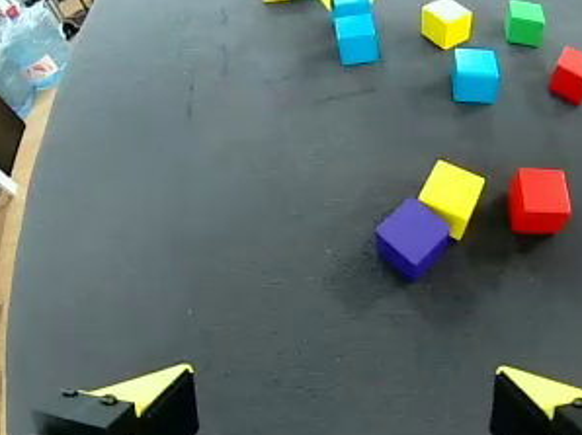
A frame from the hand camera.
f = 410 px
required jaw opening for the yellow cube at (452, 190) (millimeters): 32
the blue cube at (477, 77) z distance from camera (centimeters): 26.7
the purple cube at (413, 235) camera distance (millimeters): 218
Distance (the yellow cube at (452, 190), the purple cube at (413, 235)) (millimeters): 36
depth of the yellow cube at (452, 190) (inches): 8.9
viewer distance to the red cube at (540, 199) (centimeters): 21.8
